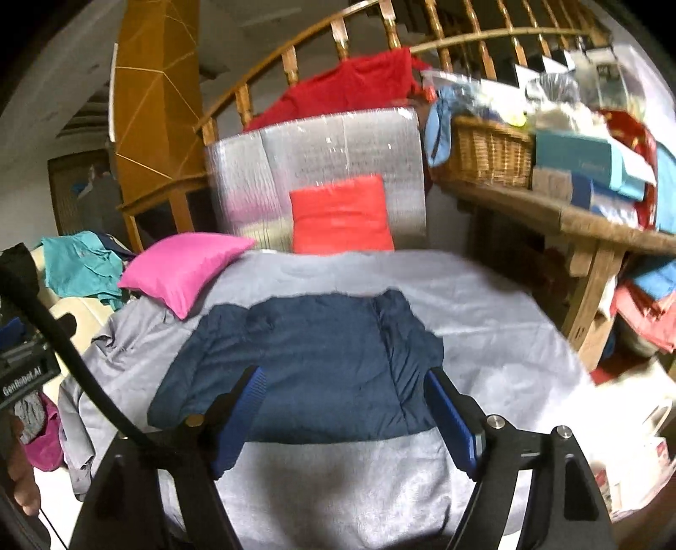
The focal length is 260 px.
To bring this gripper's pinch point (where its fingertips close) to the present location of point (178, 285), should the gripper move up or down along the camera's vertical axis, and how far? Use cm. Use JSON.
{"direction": "up", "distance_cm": 7.2}

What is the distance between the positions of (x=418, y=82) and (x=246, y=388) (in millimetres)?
1286

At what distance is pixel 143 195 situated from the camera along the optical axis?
847 millimetres

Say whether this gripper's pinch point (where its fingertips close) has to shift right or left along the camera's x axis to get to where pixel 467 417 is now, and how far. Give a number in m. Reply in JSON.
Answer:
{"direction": "right", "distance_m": 0.042}

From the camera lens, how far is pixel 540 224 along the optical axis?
40.5cm

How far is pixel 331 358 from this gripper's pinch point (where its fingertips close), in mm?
252

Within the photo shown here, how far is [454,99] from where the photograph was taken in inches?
21.19

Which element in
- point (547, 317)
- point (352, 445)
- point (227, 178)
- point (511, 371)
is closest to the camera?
point (352, 445)

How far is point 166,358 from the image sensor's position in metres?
0.51

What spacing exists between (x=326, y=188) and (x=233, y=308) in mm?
743

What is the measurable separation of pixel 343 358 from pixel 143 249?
1.23 metres

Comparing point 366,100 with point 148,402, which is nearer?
point 148,402

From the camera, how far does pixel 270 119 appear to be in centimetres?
92.2

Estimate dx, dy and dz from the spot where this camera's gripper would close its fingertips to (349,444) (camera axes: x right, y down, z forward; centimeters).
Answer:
(0.8, 15.5, 17.2)

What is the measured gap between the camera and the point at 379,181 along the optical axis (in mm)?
1027

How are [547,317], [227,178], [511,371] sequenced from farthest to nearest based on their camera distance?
[227,178], [547,317], [511,371]

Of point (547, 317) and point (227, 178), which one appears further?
point (227, 178)

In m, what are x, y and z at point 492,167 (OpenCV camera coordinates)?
(0.451, -0.390, 0.611)

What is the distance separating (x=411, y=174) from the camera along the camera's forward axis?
3.327 feet

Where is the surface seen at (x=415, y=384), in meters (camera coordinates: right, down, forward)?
(0.103, 0.121, 0.340)

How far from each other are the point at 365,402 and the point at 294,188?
1025 mm

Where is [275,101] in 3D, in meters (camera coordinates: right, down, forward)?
(-0.327, -0.965, 0.975)

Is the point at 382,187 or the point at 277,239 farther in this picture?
the point at 277,239

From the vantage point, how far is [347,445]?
0.987 ft

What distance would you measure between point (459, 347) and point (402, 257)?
0.47 m

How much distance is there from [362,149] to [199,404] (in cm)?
107.6

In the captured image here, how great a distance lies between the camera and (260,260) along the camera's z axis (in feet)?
2.78
